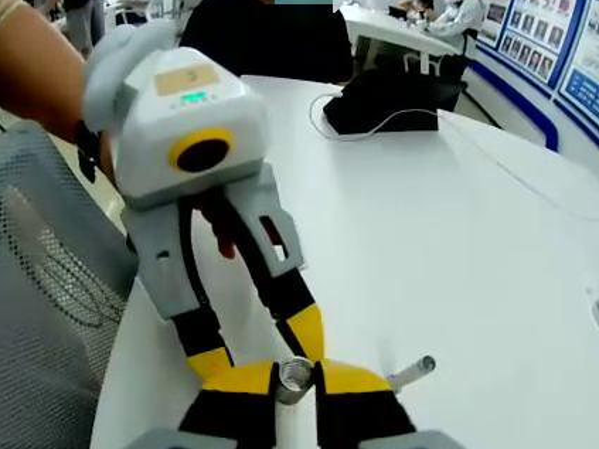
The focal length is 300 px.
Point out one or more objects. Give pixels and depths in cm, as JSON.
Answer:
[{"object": "pin", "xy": [409, 368], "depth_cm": 17.1}, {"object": "spring", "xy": [293, 374], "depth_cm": 11.8}]

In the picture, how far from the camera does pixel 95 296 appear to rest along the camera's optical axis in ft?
0.839

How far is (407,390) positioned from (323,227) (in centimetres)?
17.6

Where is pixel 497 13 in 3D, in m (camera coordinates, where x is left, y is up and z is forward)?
(-2.396, 2.532, 2.309)

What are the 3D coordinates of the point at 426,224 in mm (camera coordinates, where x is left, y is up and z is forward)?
(-150, 0, 329)

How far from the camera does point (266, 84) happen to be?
553mm

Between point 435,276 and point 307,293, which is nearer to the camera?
point 307,293

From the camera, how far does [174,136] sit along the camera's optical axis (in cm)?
9.7

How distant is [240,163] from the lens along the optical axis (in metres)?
0.141

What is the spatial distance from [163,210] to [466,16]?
8.129ft

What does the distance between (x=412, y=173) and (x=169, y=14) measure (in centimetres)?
426.6

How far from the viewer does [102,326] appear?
0.260 metres

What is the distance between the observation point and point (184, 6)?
3.108 m

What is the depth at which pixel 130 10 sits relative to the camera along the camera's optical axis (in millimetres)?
2415

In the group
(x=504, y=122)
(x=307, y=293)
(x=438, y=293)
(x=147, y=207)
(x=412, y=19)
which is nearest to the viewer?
(x=147, y=207)

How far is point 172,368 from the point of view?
0.615 feet

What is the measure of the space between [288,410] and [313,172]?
27.0 cm

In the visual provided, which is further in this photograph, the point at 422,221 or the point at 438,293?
the point at 422,221
